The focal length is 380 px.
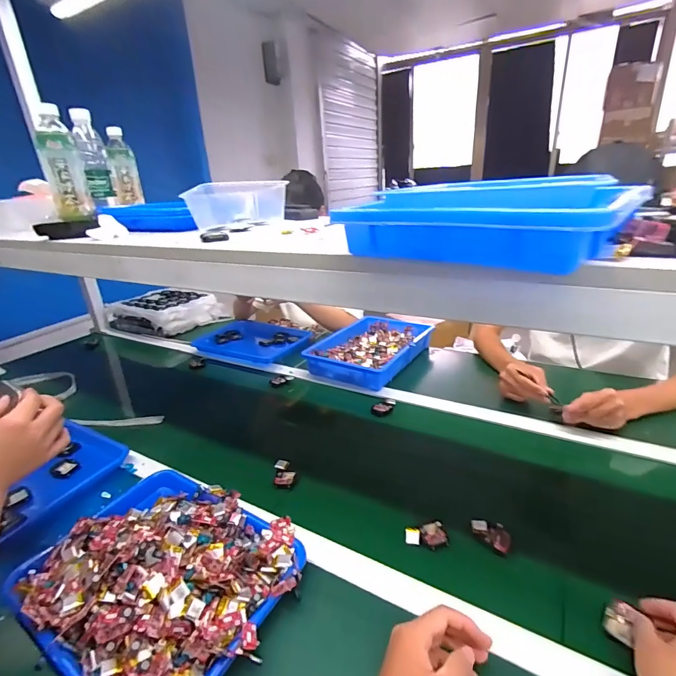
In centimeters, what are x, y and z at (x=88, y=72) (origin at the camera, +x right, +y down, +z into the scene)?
(-88.2, -94.0, 135.0)

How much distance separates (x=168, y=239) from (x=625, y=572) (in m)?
0.982

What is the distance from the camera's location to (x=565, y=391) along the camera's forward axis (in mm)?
1040

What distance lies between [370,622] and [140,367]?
1360 mm

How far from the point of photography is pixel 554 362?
1.017m

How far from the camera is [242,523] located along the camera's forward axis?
542mm

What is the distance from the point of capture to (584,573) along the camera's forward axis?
0.676 m

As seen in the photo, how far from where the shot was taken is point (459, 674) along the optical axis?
0.347 metres

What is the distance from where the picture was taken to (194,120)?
2058 millimetres

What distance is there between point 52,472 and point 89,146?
616 mm

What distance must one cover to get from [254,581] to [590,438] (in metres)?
0.651

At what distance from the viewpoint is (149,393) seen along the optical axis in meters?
1.598

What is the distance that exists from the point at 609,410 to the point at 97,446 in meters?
0.971

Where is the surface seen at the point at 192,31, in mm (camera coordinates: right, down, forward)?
(-732, -1540, 1916)

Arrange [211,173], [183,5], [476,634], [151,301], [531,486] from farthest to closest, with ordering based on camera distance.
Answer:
[211,173]
[183,5]
[151,301]
[531,486]
[476,634]

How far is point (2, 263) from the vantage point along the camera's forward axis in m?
0.818

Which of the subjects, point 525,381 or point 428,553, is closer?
point 428,553

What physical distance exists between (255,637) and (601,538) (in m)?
0.614

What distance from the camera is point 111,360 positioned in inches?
56.52

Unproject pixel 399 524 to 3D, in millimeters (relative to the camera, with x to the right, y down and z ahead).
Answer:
(90, 274, 561)

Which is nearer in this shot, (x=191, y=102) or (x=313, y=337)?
(x=313, y=337)

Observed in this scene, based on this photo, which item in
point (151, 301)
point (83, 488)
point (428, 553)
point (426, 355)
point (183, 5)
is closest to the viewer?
point (428, 553)
